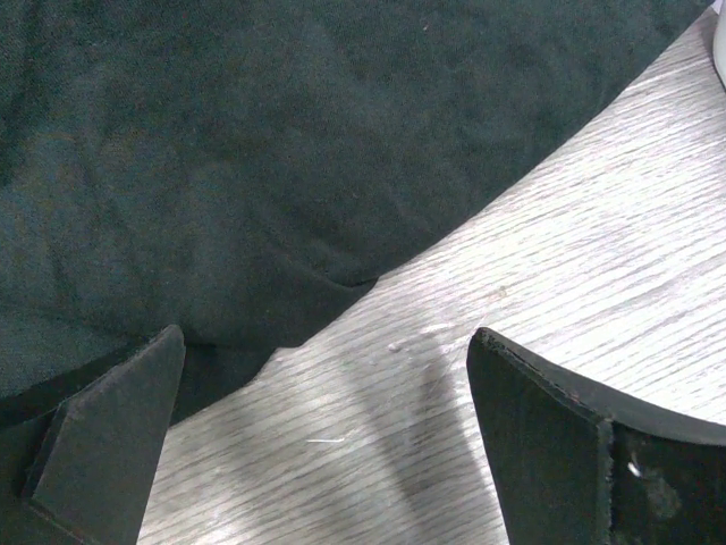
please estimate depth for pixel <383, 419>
Pixel <383, 419> sits about 17.1 cm away.
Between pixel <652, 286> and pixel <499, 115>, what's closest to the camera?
Pixel <499, 115>, by the look of it.
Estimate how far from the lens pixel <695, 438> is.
Pixel <695, 438> sits about 6.5 cm away.
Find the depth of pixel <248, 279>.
15.1 cm or so.
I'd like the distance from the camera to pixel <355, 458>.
I'd estimate 16.6 cm.
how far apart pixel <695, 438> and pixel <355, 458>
It's about 11.8 cm.
